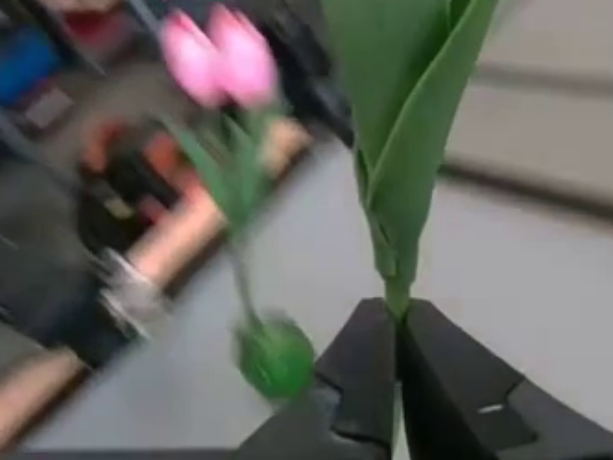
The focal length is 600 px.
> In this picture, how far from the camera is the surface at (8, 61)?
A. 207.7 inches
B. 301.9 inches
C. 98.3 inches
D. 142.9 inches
D
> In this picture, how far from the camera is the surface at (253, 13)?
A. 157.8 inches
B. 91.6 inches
B
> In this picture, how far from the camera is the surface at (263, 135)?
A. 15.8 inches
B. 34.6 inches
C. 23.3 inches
A
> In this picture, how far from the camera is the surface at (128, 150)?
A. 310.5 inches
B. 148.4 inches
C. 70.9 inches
C
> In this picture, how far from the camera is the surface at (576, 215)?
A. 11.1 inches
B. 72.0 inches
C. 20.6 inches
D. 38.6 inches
C
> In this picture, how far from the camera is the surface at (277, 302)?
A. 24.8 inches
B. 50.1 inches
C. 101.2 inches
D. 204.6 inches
A
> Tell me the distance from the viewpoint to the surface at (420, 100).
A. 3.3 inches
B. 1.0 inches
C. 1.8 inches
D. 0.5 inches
A
